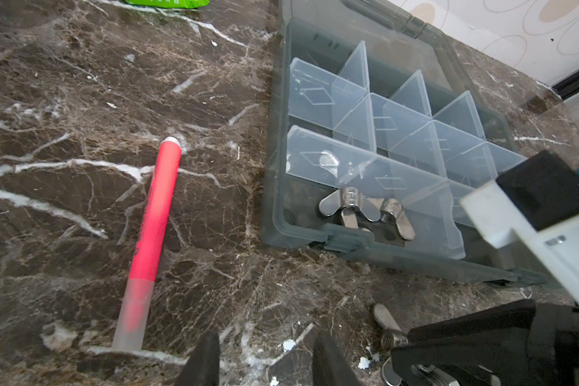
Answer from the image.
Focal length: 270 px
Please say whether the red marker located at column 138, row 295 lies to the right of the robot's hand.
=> no
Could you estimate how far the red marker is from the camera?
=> 156 mm
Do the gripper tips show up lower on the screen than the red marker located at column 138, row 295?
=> yes
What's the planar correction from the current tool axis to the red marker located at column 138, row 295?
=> 74 mm to the left, then 30 mm down
